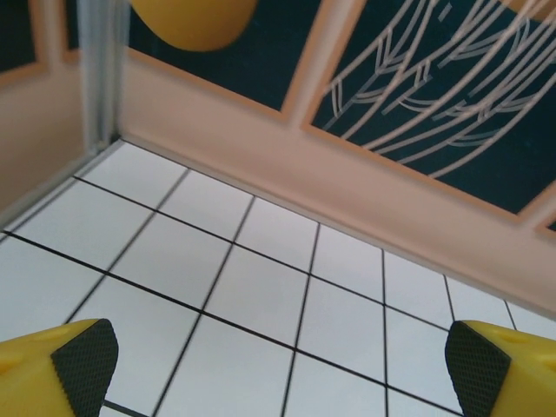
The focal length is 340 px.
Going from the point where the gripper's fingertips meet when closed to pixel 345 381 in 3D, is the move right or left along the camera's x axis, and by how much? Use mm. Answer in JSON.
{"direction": "right", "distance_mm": 66}

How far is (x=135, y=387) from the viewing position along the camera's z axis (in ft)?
0.891

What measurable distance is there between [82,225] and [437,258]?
0.479m

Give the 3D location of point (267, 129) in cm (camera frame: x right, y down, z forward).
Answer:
(-1.3, -10.9, 46.7)

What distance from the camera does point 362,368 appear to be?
349 millimetres

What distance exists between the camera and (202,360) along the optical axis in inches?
11.94

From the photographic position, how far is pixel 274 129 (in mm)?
464

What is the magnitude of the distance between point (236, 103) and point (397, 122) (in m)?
0.207

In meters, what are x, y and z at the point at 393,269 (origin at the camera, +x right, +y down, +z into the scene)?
(0.161, 0.081, 0.472)

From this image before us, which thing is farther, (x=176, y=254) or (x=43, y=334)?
(x=176, y=254)

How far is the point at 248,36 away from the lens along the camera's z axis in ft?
1.314

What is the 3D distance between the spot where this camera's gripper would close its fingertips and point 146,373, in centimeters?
23.9

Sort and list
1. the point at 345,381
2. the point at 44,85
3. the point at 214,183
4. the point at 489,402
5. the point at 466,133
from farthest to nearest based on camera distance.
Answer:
the point at 214,183
the point at 466,133
the point at 44,85
the point at 345,381
the point at 489,402

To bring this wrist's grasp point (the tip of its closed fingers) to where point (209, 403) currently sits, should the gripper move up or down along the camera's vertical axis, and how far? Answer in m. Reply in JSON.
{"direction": "down", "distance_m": 0.124}

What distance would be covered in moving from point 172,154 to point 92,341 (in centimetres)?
43.8

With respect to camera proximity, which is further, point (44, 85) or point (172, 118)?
point (172, 118)

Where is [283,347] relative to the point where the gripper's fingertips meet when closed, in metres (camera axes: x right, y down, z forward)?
(0.006, 0.101, 0.245)

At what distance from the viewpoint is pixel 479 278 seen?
51.8 centimetres

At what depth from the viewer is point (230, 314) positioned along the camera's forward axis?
345 mm

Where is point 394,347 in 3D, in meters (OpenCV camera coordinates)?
(0.132, 0.152, 0.380)

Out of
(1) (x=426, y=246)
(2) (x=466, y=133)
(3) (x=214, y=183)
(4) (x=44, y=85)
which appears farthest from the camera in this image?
(1) (x=426, y=246)

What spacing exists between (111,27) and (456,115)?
420mm

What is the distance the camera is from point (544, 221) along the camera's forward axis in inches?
17.99

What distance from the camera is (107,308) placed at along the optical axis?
12.12 inches

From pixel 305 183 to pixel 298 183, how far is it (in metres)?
0.010

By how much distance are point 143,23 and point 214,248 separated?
0.949 feet

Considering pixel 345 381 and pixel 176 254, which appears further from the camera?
pixel 176 254
